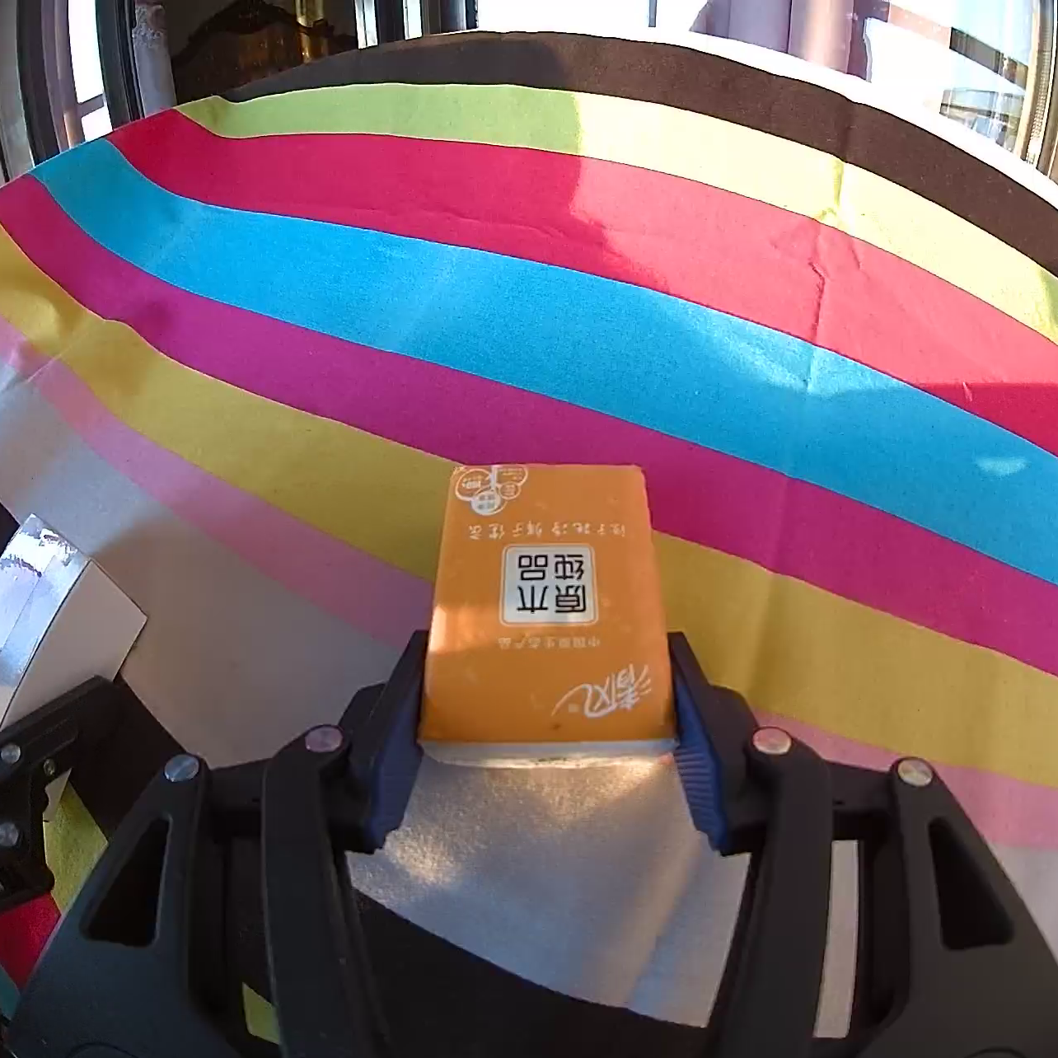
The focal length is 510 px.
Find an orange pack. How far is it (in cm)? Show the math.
Pixel: (549, 663)
Edges: (433, 614), (663, 614)
Apparent size = 663 − 433 = 230 px
Real size ≈ 4.9 cm
Depth = focal length × real size / apparent size = 510 × 4.9 / 230 = 10.9 cm
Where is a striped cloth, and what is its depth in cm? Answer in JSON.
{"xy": [223, 344], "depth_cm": 21.3}
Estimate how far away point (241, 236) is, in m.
0.23
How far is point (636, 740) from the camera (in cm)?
9.1
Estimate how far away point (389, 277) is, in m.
0.22
